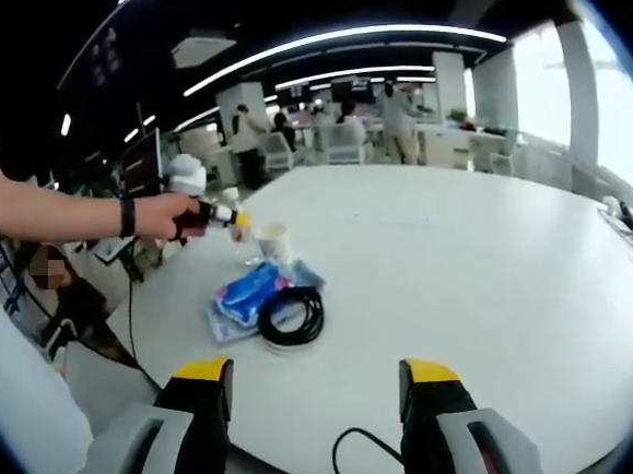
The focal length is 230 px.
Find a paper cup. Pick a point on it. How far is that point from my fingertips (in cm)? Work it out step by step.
Where the fingertips would meet: at (329, 345), depth ≈ 12.8 cm
Paper cup: at (271, 236), depth ≈ 48.7 cm
Forward = object depth − fingertip depth = 48.7 − 12.8 = 35.9 cm
Right of the fingertips ≈ -9.4 cm
Down from the fingertips ≈ -8.8 cm
Total distance = √(forward² + right² + down²) = √(35.9² + (-9.4)² + (-8.8)²) = 38.1 cm
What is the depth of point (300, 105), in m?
3.105
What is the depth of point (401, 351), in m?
0.285
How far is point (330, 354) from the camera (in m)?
0.305
